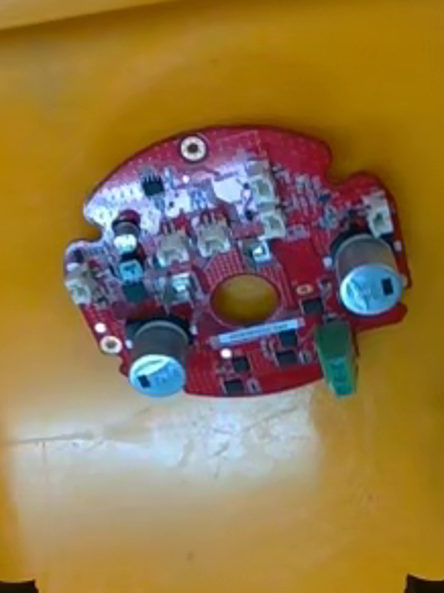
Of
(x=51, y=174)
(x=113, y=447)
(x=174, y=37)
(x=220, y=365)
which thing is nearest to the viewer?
(x=174, y=37)

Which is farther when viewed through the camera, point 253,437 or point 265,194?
point 253,437

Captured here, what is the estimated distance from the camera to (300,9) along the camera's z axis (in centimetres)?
19.4

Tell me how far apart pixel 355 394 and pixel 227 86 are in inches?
4.09

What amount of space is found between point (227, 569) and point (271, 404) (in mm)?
73

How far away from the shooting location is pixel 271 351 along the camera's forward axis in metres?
0.24

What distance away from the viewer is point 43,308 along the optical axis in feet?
0.79

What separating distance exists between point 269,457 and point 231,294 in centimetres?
6.5

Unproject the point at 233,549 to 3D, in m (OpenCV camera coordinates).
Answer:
(0.004, 0.087, 0.285)

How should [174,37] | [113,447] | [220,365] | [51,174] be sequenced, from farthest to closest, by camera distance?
1. [113,447]
2. [220,365]
3. [51,174]
4. [174,37]

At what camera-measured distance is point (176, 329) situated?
0.23m

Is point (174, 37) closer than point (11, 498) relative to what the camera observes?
Yes

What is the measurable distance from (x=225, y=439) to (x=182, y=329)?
0.05m

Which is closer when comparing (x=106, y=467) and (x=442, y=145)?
(x=442, y=145)

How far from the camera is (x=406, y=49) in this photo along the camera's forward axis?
0.20 m

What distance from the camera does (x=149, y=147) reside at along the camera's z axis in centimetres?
20.6

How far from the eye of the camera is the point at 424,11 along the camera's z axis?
0.631 ft

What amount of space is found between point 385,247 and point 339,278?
0.049 feet

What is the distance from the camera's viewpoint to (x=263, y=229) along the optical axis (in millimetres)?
206

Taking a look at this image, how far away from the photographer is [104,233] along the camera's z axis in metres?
0.22

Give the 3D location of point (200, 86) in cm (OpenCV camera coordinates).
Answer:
(-0.6, -5.5, 20.5)

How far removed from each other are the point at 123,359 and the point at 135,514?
0.218 feet

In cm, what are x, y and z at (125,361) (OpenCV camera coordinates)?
(-2.9, 1.9, 24.2)
